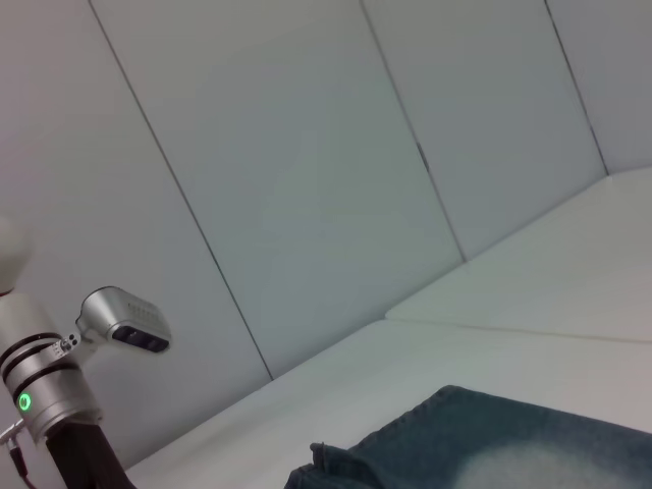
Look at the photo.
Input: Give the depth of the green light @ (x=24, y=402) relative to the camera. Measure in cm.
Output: 51.5 cm.
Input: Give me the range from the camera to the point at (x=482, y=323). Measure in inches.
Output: Roughly 30.2 in.
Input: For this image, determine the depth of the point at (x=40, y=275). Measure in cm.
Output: Approximately 79.7 cm.
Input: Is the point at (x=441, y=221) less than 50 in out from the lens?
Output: Yes
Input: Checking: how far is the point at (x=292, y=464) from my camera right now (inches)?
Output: The camera is 24.8 in from the point at (x=292, y=464).
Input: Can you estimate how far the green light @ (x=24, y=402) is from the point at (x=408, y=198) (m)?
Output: ~0.663 m
